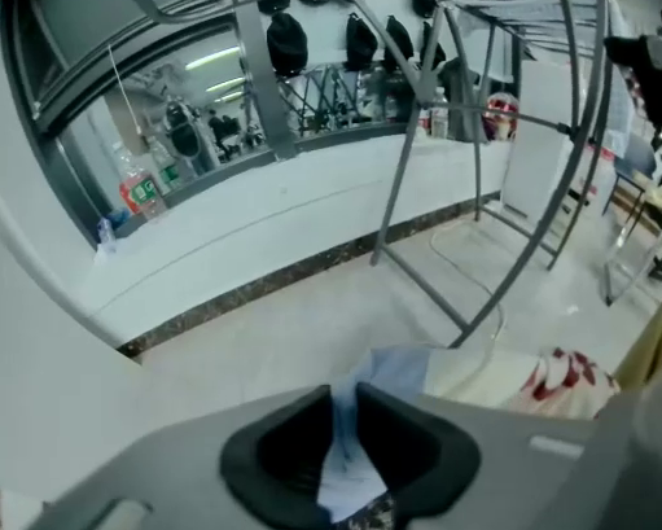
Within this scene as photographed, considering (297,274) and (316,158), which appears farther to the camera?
(297,274)

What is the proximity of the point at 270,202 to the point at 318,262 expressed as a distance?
286 millimetres

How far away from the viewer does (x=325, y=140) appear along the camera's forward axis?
781mm

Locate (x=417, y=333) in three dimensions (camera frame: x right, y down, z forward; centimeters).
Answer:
(25.9, 20.2, 52.8)

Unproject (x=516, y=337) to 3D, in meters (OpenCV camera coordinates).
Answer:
(0.556, 0.204, 0.423)

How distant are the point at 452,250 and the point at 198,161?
116.3cm

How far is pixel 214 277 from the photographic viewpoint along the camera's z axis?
0.636m

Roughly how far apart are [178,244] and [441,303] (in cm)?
77.6

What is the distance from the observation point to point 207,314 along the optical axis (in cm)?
69.2

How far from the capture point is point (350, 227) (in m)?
0.722

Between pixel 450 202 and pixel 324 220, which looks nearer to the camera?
pixel 324 220

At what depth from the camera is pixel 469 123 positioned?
0.639 metres

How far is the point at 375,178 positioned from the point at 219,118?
2.274 feet

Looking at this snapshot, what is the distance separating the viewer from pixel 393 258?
0.638 meters

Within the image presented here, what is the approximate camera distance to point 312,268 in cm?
76.4

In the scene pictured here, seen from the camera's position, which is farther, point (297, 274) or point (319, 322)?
point (297, 274)

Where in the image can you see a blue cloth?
(349,476)

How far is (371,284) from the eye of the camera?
694 millimetres
